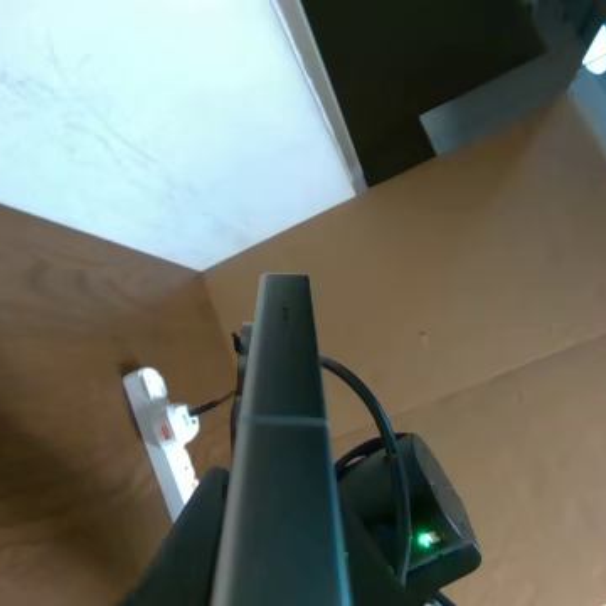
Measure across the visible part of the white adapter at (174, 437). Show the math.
True size ~ 6.5 cm
Endpoints: (147, 447), (197, 429)
Size in the image = sqrt((197 - 147)**2 + (447 - 429)**2) = 53 px
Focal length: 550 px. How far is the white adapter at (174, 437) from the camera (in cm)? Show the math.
Distance from the camera = focal length * true size / size in the image = 550 * 6.5 / 53 = 67.5 cm
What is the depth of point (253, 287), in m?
1.100
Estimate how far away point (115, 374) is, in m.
0.676
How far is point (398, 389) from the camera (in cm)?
98.8
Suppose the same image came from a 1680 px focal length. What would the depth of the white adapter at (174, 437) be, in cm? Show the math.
Distance from the camera = focal length * true size / size in the image = 1680 * 6.5 / 53 = 206.0 cm
